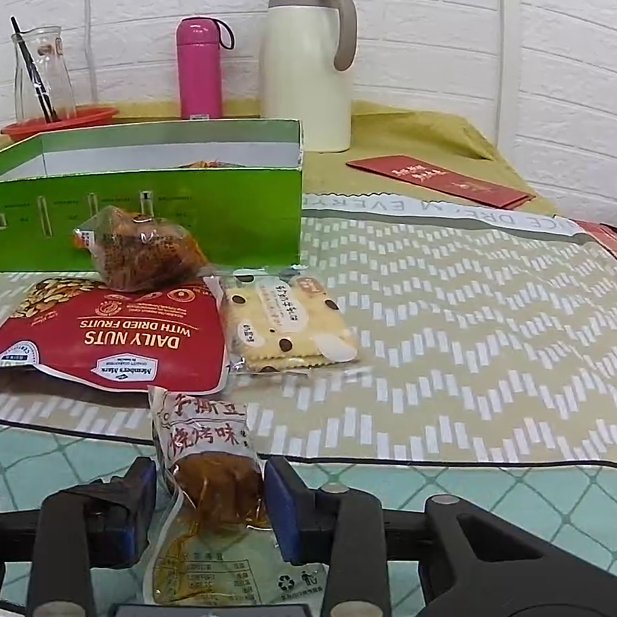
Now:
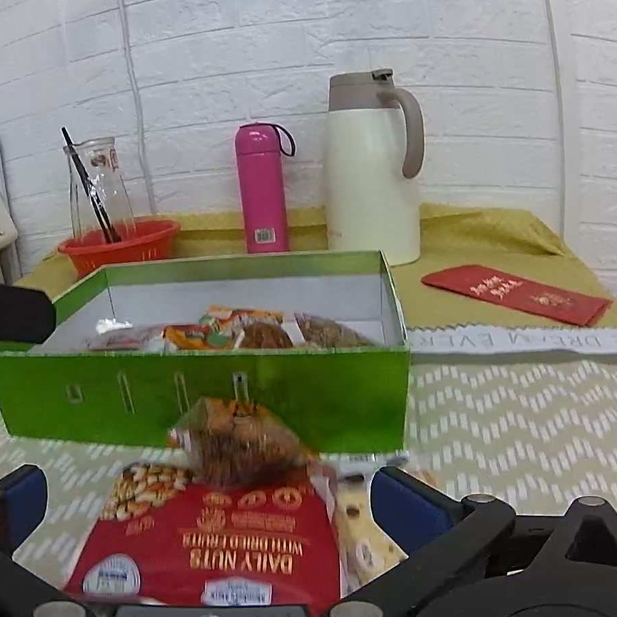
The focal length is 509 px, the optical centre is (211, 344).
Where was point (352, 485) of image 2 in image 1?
[241, 282]
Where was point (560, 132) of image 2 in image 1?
[500, 48]
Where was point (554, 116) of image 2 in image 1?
[496, 33]
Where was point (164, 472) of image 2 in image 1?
[73, 281]
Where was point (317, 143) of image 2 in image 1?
[257, 39]
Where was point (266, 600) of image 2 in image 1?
[152, 373]
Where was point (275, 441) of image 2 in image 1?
[171, 239]
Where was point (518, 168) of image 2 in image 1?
[456, 77]
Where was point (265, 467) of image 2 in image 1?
[162, 265]
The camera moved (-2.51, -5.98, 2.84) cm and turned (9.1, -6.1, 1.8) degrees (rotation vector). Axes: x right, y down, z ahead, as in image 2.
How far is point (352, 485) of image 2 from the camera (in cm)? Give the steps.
Match in image 1: (241, 282)
Lens distortion: too large to triangulate
Estimated depth ≈ 23.2 cm
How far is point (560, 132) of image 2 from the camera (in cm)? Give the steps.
Match in image 1: (500, 48)
Lens distortion: too large to triangulate
Estimated depth ≈ 57.6 cm
